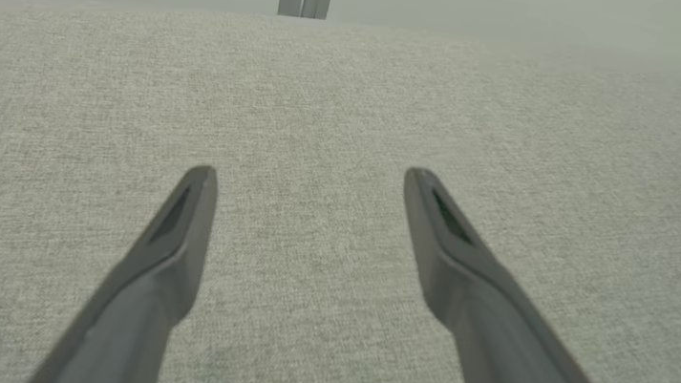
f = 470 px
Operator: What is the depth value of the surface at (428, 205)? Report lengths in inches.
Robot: 3.6
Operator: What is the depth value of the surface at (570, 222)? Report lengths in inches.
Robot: 9.1
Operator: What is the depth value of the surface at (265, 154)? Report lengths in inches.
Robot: 8.4
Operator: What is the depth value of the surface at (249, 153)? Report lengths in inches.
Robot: 8.3
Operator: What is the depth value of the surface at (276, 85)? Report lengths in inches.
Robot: 10.3
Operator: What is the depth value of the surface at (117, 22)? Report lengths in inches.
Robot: 11.2
